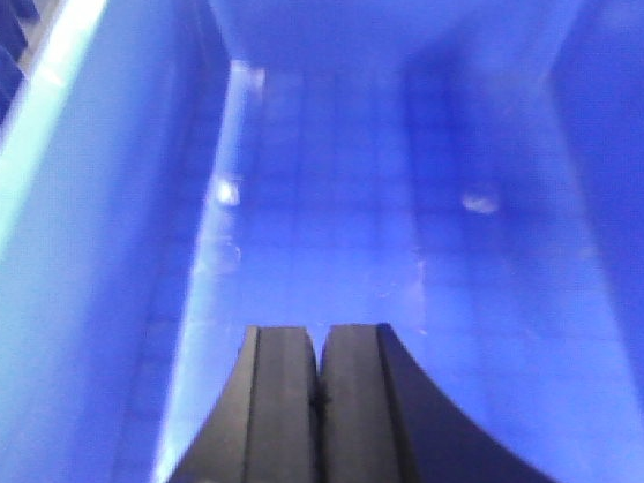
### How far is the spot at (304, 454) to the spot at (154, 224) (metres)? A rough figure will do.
approx 0.33 m

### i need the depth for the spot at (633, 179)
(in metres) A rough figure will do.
0.37 m or so.

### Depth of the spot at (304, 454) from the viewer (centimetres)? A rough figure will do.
I'd say 8 cm.

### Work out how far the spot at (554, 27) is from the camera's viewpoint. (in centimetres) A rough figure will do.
Its depth is about 47 cm.

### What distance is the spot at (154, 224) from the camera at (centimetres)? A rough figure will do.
39 cm.

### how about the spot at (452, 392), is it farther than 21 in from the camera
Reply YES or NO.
NO

